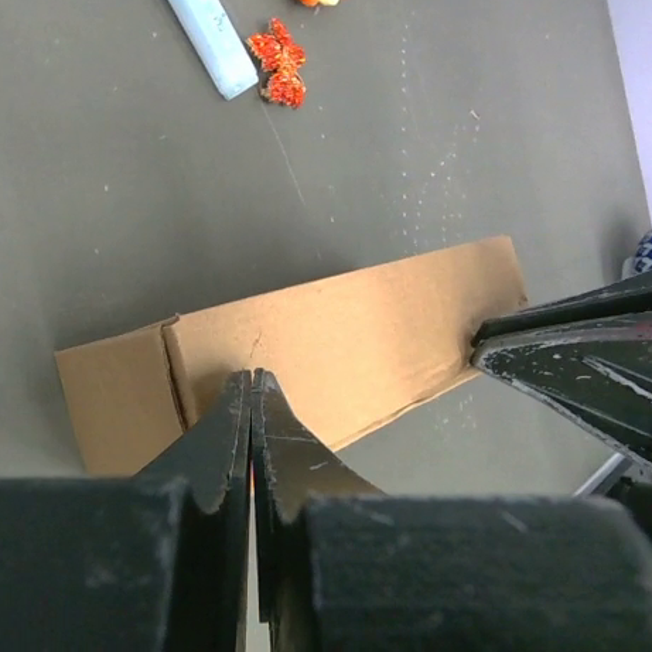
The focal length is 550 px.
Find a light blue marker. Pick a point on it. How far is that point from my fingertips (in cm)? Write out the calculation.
Where the fingertips would meet: at (251, 384), depth: about 14.9 cm
Light blue marker: at (194, 2), depth: about 25.2 cm
Forward = object depth - fingertip depth = 25.2 - 14.9 = 10.3 cm
Right of the fingertips: about -2.5 cm
Down from the fingertips: about -16.2 cm
Straight-line distance = sqrt(forward^2 + right^2 + down^2) = sqrt(10.3^2 + (-2.5)^2 + (-16.2)^2) = 19.4 cm
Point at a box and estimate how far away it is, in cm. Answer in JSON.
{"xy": [364, 344], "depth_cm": 18.2}
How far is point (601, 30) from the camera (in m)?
0.581
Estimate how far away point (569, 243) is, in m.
0.487
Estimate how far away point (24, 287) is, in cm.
21.0
